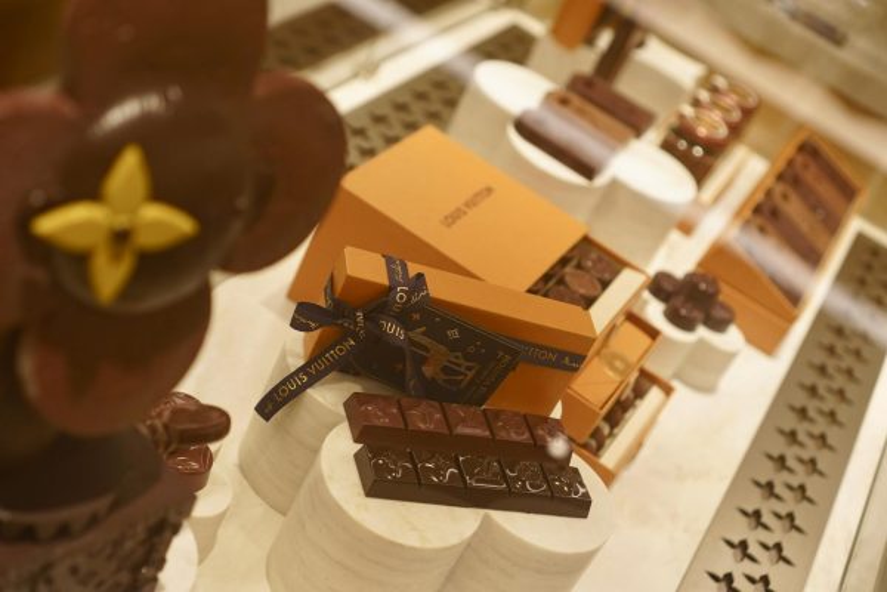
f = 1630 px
In terms of distance to the camera, which is greater: the spot at pixel [717, 429] or the white cylindrical pedestal seen at [294, 429]?
Options: the white cylindrical pedestal seen at [294, 429] | the spot at pixel [717, 429]

the spot at pixel [717, 429]

how far between the white cylindrical pedestal seen at [294, 429] and the spot at pixel [0, 145]
Options: 220 mm | 375 mm | 641 mm | 129 mm

375 mm

please estimate depth for the dark chocolate piece seen at [473, 481]
Options: 475 mm | 1594 mm | 260 mm | 870 mm

870 mm

Measure the straight-line distance from the black ribbon seen at [377, 329] to the dark chocolate piece seen at [473, 481].
Options: 205 mm | 47 mm | 98 mm

98 mm

